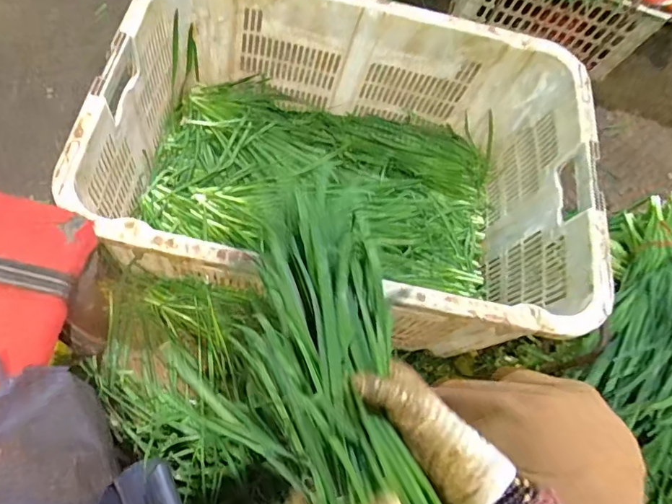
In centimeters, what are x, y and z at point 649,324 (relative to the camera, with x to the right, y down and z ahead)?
(37.7, 8.8, 64.1)

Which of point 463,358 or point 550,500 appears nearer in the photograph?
point 550,500

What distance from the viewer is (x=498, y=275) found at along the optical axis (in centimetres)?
85.8

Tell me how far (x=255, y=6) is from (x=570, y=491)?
2.462ft

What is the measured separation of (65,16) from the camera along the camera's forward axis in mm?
1046

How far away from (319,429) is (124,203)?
1.730 ft

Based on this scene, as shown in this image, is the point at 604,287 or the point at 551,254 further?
the point at 551,254

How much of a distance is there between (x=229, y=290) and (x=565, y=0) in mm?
996

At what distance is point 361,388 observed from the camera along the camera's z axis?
379 millimetres

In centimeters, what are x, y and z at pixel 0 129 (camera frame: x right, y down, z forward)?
(-69.3, -25.4, 92.4)

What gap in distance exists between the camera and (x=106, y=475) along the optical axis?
1.284 ft

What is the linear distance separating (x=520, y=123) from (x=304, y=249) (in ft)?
1.99

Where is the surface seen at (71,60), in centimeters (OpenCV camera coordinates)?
(-58.7, -42.6, 100.7)

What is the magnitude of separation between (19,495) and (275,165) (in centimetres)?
66.3

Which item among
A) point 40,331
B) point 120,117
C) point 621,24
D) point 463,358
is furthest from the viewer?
point 621,24

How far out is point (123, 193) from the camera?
2.369 ft

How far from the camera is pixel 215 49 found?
2.734 feet

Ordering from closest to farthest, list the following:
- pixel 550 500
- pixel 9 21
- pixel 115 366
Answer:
pixel 550 500 < pixel 115 366 < pixel 9 21

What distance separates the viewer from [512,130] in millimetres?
896

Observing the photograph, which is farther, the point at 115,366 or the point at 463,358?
the point at 463,358

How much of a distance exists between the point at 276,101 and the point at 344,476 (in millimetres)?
740

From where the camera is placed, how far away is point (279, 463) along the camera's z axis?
14.41 inches

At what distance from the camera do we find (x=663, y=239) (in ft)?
2.38
